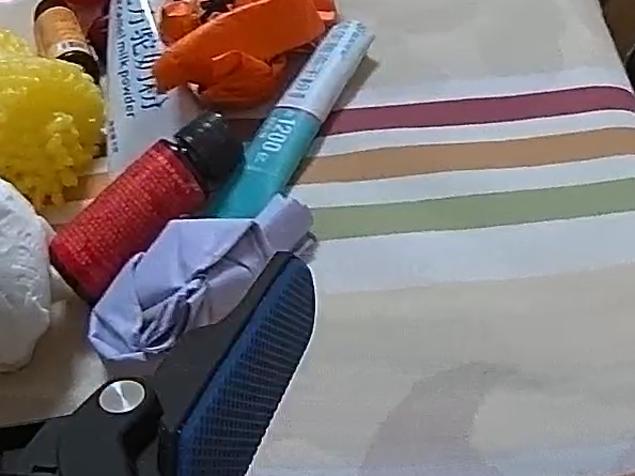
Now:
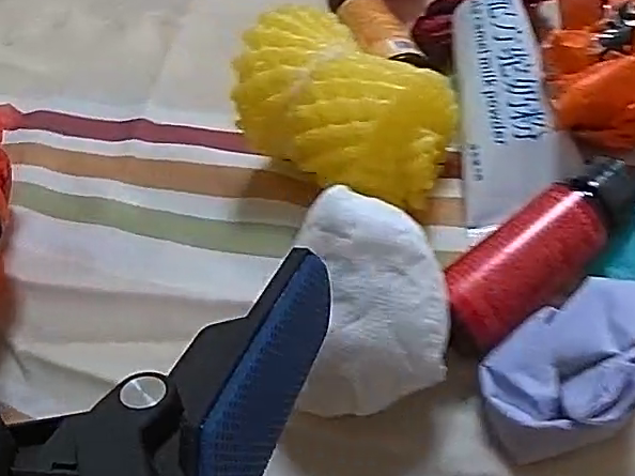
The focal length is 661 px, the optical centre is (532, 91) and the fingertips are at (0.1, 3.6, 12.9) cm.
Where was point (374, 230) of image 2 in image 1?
out of view
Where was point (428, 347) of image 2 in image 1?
[23, 290]
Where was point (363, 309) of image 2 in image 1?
out of view
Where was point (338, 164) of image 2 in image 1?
out of view
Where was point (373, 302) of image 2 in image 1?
out of view
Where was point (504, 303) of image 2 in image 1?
[102, 252]
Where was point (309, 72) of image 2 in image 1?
out of view
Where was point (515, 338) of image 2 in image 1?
[114, 283]
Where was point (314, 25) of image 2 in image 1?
out of view
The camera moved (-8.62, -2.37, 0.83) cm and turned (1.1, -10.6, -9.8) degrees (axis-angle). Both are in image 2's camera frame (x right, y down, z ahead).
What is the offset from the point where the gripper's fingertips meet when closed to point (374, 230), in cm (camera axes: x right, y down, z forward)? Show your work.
In image 1: out of view, so can't triangulate
Depth ≈ 13.3 cm
Right of the camera ≈ -3.3 cm
Down from the camera ≈ 2.9 cm
From the fingertips = (right, down, depth) - fingertips = (-3.3, 2.9, 13.3) - (0.1, 3.6, 12.9) = (-3.4, -0.7, 0.4) cm
Would the fingertips close on that exact spot? maybe
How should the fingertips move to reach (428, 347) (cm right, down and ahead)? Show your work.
In image 1: (23, 290)
Lens distortion: too large to triangulate
Depth ≈ 13.5 cm
Right of the camera ≈ -2.3 cm
Down from the camera ≈ 5.6 cm
From the fingertips = (right, down, depth) - fingertips = (-2.3, 5.6, 13.5) - (0.1, 3.6, 12.9) = (-2.4, 2.0, 0.6) cm
Would the fingertips close on that exact spot? no
